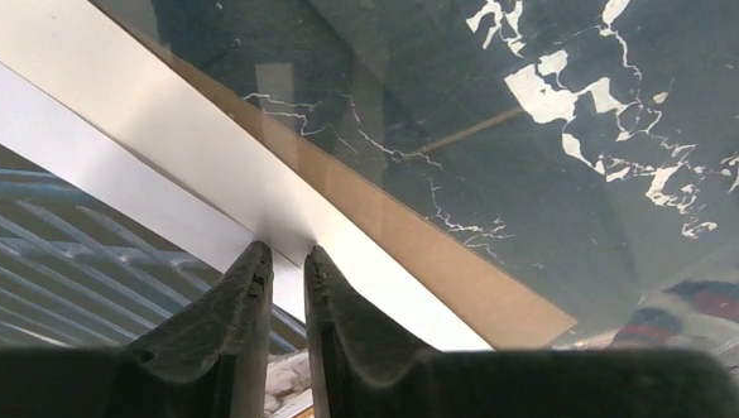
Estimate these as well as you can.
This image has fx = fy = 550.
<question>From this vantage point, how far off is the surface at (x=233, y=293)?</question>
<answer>10.2 cm</answer>
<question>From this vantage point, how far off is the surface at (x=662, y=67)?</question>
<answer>15.5 cm</answer>
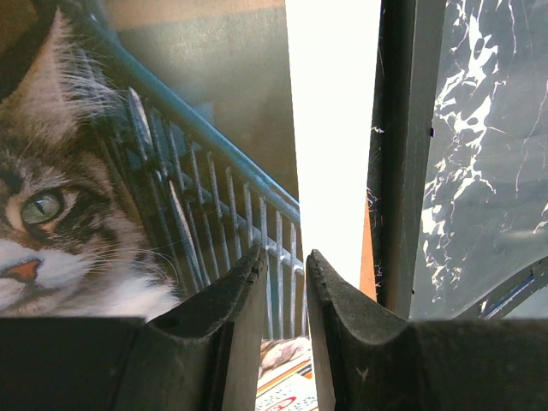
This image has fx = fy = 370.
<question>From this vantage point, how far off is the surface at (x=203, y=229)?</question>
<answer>14.8 cm</answer>
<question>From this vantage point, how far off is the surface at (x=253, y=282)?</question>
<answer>10.8 cm</answer>
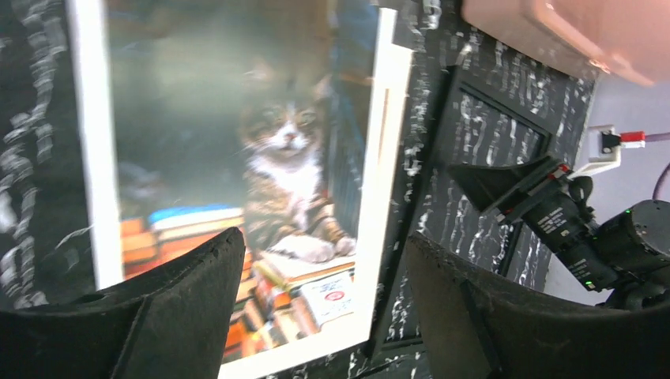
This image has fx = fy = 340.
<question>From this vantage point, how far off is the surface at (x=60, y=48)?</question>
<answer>24.2 cm</answer>
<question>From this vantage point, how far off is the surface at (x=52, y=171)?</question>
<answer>25.6 cm</answer>
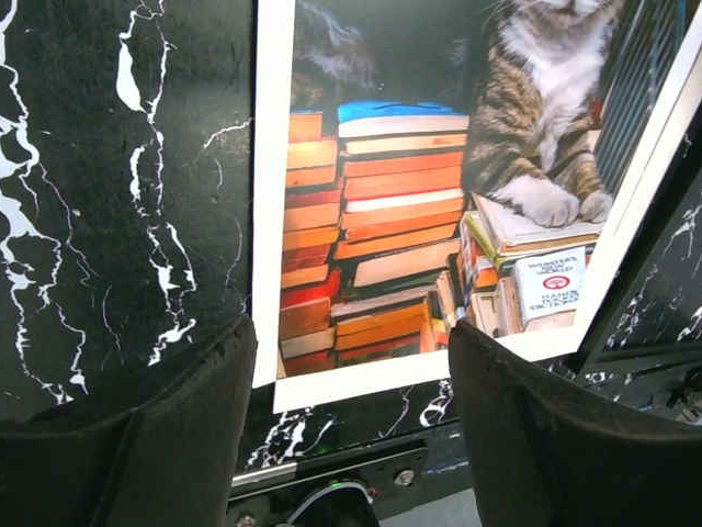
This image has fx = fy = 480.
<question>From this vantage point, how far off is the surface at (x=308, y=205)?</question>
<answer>26.4 cm</answer>
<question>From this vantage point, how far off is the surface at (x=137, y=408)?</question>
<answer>7.7 cm</answer>
